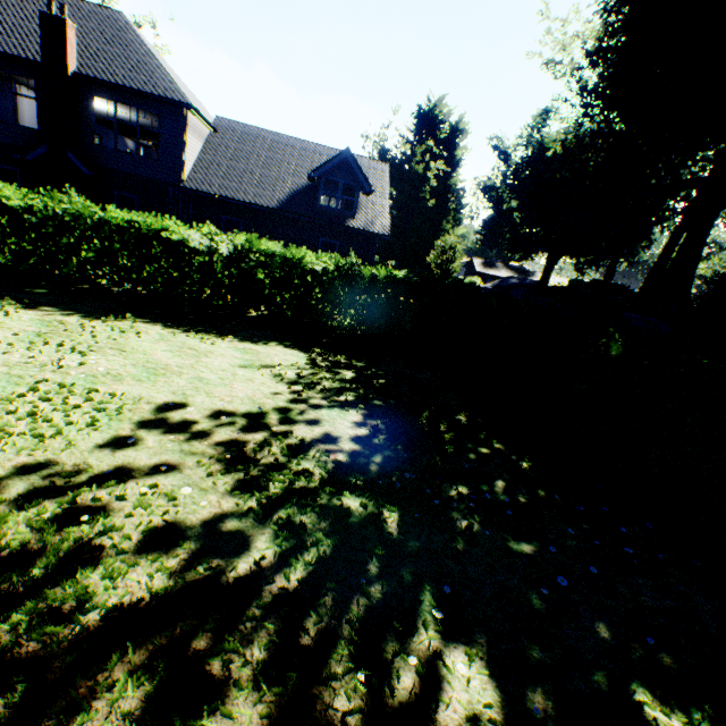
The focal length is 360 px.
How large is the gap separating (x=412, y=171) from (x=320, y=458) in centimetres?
4661

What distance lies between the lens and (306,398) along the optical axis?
6723mm

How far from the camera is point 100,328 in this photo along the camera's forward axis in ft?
25.8

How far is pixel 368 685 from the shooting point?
2.56 m

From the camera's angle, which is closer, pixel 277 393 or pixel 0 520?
pixel 0 520

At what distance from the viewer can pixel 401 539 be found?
3896mm

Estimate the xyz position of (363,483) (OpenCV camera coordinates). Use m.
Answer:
(0.01, 1.55, 4.64)

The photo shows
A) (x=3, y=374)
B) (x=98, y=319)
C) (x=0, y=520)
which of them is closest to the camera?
(x=0, y=520)

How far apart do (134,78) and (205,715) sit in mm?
22715

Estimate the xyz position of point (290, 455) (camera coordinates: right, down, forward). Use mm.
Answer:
(-983, 1261, 4953)

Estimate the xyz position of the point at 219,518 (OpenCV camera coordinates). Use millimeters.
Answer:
(-1453, 1579, 3676)

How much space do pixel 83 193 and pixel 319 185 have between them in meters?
11.3

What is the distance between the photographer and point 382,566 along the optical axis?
11.5 ft

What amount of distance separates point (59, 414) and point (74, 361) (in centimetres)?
166

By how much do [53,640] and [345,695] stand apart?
6.50ft

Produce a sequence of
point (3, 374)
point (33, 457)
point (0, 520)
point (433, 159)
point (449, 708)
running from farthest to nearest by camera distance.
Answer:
point (433, 159)
point (3, 374)
point (33, 457)
point (0, 520)
point (449, 708)

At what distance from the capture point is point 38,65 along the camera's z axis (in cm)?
1527

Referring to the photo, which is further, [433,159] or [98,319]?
[433,159]

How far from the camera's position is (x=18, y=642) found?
2395mm

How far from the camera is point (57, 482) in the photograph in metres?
3.79

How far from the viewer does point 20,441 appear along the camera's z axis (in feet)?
14.1

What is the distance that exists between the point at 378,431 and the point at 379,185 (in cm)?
1957

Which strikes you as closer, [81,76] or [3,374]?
[3,374]
